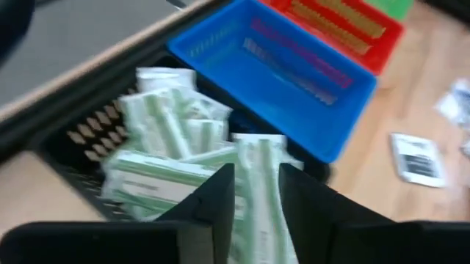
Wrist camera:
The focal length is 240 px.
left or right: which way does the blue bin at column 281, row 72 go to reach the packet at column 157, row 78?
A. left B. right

A. left

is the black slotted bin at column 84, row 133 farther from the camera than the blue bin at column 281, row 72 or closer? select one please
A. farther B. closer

B. closer

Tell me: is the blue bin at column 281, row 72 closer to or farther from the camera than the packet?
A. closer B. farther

B. farther

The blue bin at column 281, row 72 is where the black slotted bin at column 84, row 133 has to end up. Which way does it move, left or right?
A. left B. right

B. right

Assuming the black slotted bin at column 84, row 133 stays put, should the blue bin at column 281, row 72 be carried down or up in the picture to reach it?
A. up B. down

B. down

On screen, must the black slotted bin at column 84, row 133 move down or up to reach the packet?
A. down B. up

B. up

